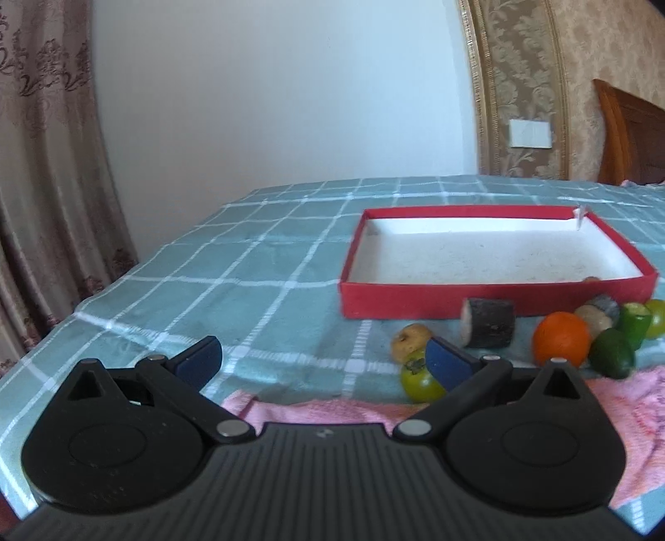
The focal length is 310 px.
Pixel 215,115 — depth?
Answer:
83.8 cm
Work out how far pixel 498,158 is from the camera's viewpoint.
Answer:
81.0 cm
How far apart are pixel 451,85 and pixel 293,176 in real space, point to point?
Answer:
58.6 cm
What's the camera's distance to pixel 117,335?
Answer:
26.2 cm
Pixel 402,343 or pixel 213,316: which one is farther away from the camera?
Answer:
Pixel 213,316
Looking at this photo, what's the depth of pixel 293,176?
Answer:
92.4 cm
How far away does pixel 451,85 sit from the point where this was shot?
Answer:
79.9 cm
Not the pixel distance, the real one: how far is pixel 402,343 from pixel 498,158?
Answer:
87.7 cm
